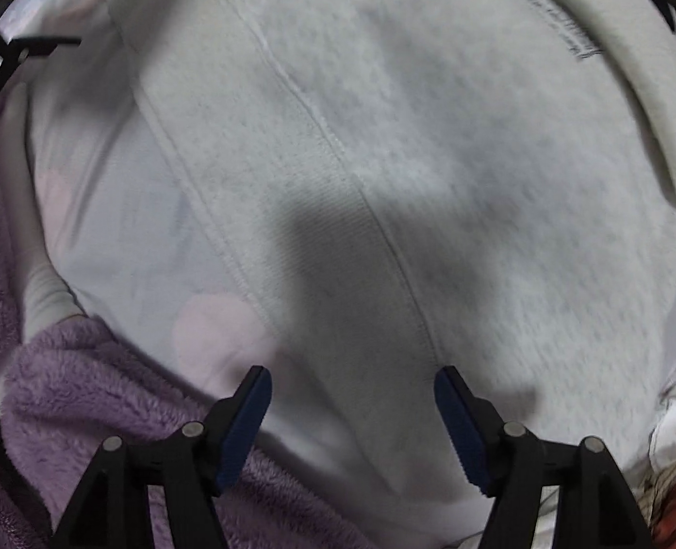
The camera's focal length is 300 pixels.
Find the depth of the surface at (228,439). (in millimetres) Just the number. 74
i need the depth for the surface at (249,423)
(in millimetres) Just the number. 92
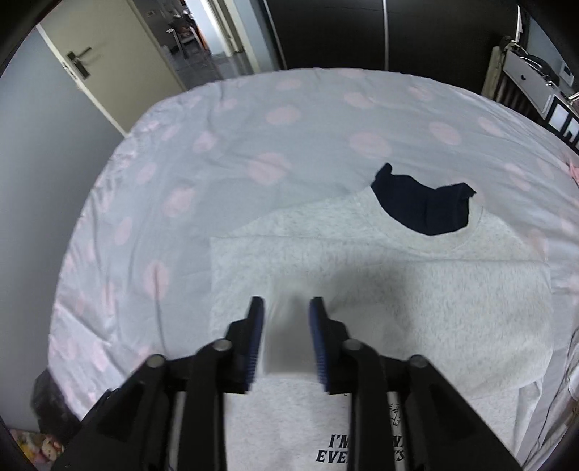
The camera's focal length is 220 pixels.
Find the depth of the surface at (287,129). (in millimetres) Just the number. 381
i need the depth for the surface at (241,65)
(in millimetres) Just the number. 1767
